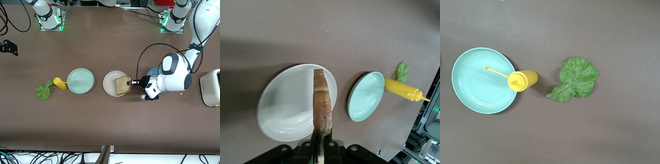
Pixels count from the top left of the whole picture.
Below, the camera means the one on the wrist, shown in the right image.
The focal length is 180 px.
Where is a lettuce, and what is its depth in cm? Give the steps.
Pixel: (575, 80)
Edge pixels: (564, 101), (586, 60)
Size in the image = √((586 - 564)² + (101 - 60)²) = 47 px
Actual size ≈ 14.4 cm
Distance from the camera = focal length × actual size / size in the image = 180 × 14.4 / 47 = 55.1 cm
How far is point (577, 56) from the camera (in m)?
0.54
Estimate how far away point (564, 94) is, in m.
0.56
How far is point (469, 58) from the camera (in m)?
0.53
